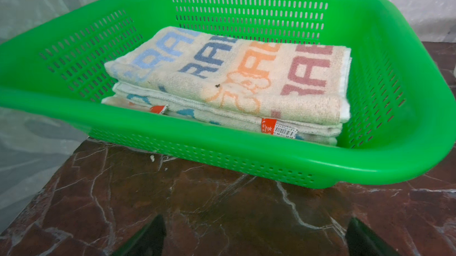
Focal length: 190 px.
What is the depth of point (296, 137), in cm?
16.9
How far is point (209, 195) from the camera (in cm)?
18.0
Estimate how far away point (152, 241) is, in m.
0.09
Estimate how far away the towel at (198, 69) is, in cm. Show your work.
True size ≈ 26.3 cm
Edges: (114, 60), (346, 87)
Apparent size = √((346 − 114)² + (87 − 60)²) = 234 px
Depth = focal length × true size / apparent size = 190 × 26.3 / 234 = 21.4 cm
